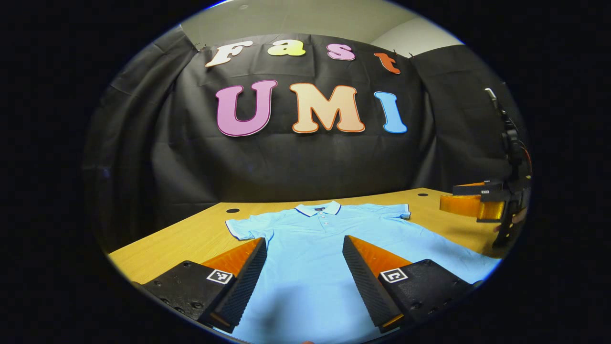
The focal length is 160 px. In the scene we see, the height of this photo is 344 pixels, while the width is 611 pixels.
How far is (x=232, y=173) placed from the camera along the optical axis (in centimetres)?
63.1

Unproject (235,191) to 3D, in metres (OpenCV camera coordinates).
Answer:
(-0.322, 0.084, 0.647)

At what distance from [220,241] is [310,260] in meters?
0.205

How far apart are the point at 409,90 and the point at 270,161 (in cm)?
96.6

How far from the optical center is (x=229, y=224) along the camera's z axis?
0.371 m

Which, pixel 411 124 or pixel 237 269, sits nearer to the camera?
pixel 237 269

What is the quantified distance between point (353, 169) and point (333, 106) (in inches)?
13.43

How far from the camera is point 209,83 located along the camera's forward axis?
57.2 cm

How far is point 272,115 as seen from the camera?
2.026 ft

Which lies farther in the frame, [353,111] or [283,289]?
[353,111]

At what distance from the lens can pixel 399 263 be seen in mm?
71

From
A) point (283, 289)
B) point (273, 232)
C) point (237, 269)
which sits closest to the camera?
point (237, 269)

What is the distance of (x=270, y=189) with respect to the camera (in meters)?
0.651

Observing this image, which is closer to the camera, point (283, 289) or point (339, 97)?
point (283, 289)

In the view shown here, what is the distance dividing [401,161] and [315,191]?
1.537ft

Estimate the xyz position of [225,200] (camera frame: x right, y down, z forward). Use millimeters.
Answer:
(-383, 134, 652)

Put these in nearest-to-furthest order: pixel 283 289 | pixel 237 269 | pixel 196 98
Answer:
pixel 237 269, pixel 283 289, pixel 196 98

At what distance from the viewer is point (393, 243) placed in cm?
21.9

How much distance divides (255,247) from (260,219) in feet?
1.093

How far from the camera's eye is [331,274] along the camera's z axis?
0.549 ft

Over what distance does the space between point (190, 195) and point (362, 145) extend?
879 millimetres

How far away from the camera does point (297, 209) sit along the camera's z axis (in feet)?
1.623

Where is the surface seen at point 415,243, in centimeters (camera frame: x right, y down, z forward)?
(19.9, 13.9, 19.6)
